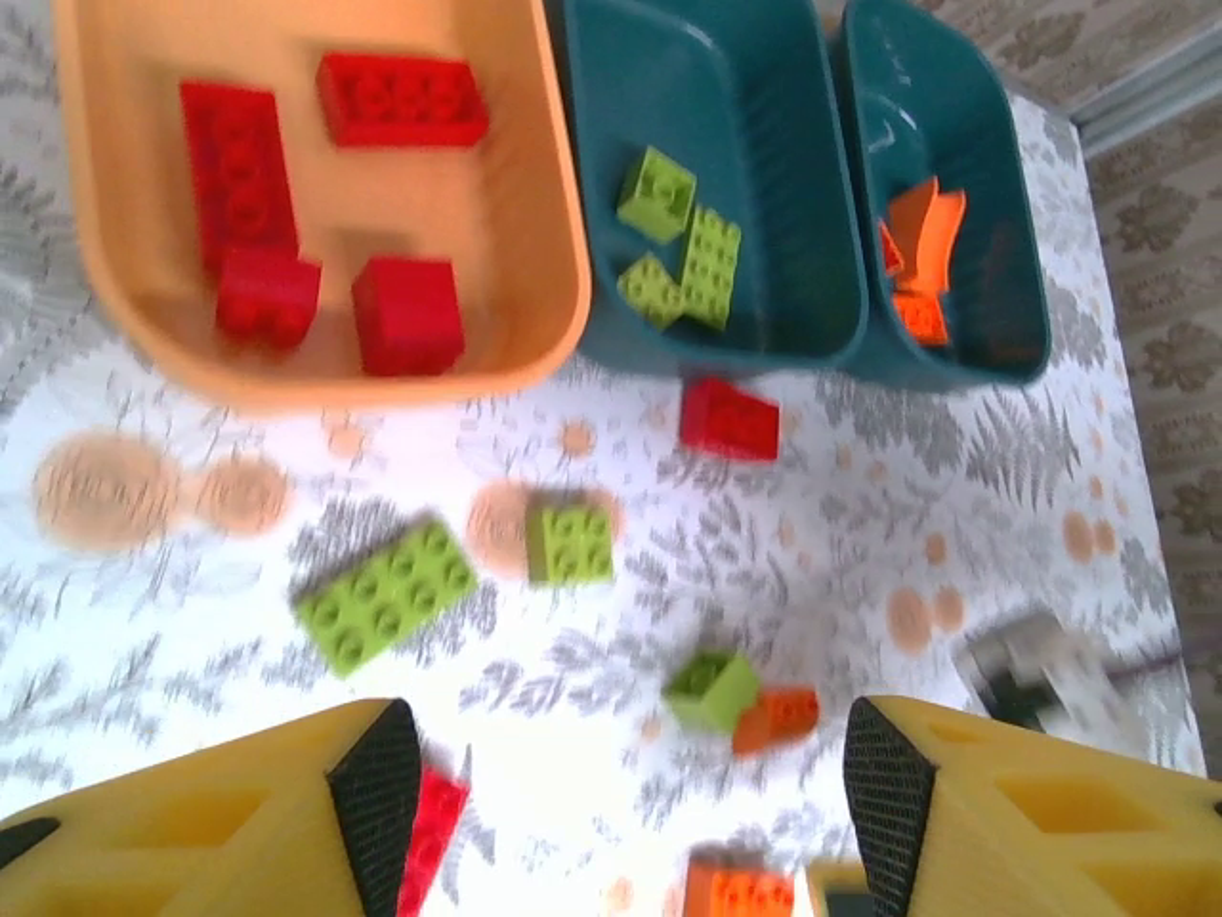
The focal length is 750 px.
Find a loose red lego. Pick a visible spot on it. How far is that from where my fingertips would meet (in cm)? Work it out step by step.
Where the fingertips would meet: pixel (631, 732), depth ≈ 9.4 cm
Loose red lego: pixel (730, 417), depth ≈ 37.0 cm
Ahead = object depth − fingertip depth = 37.0 − 9.4 = 27.6 cm
Right of the fingertips ≈ 5.4 cm
Down from the fingertips ≈ -5.5 cm
Straight-line distance = √(ahead² + right² + down²) = √(27.6² + 5.4² + (-5.5)²) = 28.7 cm
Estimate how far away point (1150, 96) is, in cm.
70.0
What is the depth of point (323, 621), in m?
0.265
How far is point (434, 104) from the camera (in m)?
0.316
